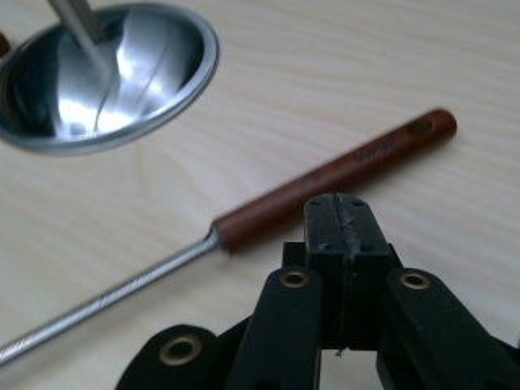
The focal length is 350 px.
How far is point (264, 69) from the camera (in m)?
0.221
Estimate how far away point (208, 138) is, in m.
0.192
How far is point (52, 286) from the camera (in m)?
0.151
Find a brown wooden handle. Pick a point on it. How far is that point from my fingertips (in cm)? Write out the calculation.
Where the fingertips would meet: at (326, 215), depth ≈ 11.2 cm
Brown wooden handle: at (259, 216), depth ≈ 14.6 cm
Forward = object depth - fingertip depth = 14.6 - 11.2 = 3.4 cm
Right of the fingertips ≈ -2.5 cm
Down from the fingertips ≈ 0.3 cm
Total distance = √(forward² + right² + down²) = √(3.4² + (-2.5)² + 0.3²) = 4.2 cm
